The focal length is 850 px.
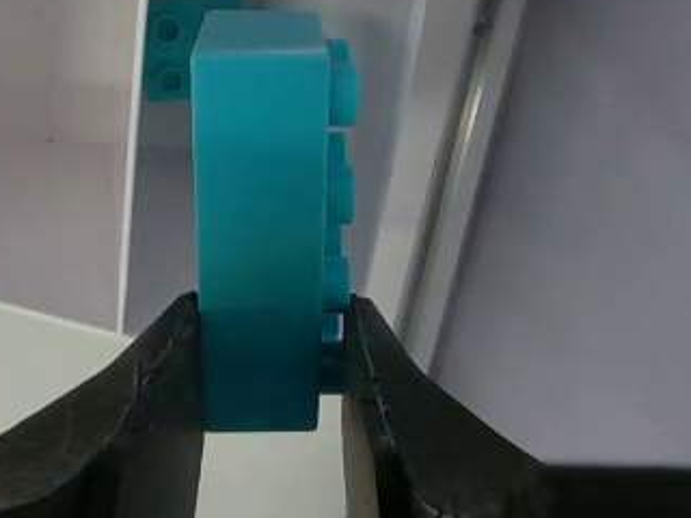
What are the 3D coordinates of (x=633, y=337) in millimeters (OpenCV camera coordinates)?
(93, 25, 280)

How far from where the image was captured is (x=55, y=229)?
22.8cm

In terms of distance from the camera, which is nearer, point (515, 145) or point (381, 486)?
point (381, 486)

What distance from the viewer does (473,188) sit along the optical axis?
355mm

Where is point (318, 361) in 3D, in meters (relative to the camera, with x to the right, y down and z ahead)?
(-0.004, 0.016, 0.133)

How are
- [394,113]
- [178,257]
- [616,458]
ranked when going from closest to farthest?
[394,113]
[178,257]
[616,458]

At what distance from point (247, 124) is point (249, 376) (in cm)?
4.1

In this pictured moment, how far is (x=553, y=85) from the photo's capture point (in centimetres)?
32.6

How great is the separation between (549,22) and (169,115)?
0.153 metres

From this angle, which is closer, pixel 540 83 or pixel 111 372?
pixel 111 372

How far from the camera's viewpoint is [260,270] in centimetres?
12.6

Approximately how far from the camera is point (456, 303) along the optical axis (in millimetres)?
395

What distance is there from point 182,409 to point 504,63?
0.250 metres

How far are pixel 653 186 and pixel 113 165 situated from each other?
171 millimetres

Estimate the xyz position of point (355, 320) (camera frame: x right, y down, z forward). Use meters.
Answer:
(0.001, 0.009, 0.128)

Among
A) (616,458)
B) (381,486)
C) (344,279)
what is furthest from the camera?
(616,458)

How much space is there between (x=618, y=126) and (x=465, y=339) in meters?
0.134

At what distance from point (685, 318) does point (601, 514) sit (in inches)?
9.52

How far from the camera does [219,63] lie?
114 millimetres

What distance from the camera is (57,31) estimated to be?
0.262m

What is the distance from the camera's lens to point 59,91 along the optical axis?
0.271 meters

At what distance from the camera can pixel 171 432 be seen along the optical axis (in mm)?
104
